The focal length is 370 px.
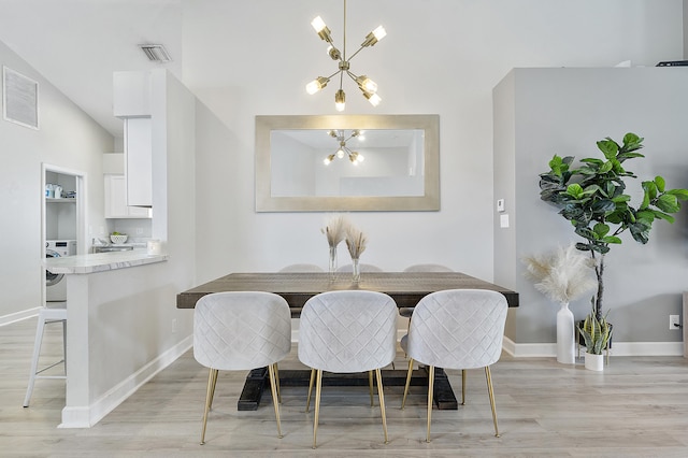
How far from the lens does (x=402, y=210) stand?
3.71 meters

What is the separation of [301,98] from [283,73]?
314 mm

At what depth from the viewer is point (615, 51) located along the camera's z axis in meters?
3.70

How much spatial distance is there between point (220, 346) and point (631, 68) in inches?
156

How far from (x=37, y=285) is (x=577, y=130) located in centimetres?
661

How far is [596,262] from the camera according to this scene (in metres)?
3.06

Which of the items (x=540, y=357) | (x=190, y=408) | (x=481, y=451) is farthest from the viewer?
(x=540, y=357)

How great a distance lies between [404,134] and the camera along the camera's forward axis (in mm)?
3701

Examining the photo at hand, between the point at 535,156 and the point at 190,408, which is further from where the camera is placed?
the point at 535,156

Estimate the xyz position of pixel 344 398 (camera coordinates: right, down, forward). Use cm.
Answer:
(0, 111, 240)

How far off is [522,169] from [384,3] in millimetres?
2176

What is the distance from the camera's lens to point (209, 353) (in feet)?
6.00

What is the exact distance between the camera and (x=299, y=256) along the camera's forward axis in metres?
3.75

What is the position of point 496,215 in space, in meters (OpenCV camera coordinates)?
(1.52, -0.13, 3.66)

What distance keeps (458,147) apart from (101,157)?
19.1 ft

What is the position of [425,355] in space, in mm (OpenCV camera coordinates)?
(422, 657, 1902)

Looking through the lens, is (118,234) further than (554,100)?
Yes

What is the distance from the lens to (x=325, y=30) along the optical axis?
94.8 inches

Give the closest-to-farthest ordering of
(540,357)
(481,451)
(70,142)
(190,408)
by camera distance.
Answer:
(481,451)
(190,408)
(540,357)
(70,142)

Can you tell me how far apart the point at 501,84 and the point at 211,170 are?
9.81ft

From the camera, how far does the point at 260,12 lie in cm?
372

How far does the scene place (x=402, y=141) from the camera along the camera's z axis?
3.70 metres

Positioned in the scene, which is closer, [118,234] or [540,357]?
[540,357]
